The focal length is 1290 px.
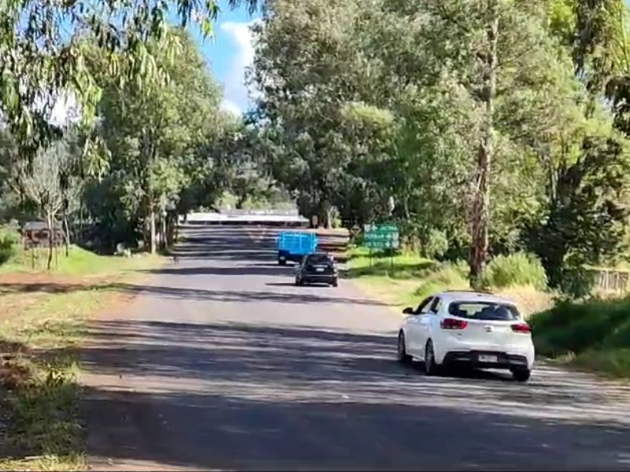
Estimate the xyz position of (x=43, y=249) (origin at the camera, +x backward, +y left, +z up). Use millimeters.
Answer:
(-67938, 14326, -728)

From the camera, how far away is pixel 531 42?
4197 cm

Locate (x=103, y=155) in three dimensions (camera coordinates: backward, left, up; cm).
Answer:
(-1861, 306, 117)

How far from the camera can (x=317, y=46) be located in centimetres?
6881

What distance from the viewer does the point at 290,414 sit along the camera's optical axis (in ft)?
55.6

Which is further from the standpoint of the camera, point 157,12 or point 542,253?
point 542,253

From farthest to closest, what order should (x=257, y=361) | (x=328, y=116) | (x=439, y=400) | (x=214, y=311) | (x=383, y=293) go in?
(x=328, y=116), (x=383, y=293), (x=214, y=311), (x=257, y=361), (x=439, y=400)

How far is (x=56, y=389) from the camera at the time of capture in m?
19.1

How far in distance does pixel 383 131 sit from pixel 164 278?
12.4 m

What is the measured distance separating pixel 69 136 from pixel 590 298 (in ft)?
62.0

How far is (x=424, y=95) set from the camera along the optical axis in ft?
143

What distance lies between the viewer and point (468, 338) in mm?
22656

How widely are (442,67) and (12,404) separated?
89.8ft

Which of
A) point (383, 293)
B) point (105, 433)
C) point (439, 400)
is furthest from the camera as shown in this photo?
point (383, 293)

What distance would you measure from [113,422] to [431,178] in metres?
29.2

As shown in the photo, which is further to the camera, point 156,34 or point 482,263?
point 482,263

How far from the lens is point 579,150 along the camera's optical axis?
169 feet

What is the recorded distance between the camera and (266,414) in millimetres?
16938

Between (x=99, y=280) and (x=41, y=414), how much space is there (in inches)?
1562

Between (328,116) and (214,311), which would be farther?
(328,116)

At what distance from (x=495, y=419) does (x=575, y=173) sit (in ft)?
119

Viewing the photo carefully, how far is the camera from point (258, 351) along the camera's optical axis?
87.9 feet

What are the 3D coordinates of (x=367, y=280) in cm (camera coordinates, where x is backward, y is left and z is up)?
(-5872, -239, -203)
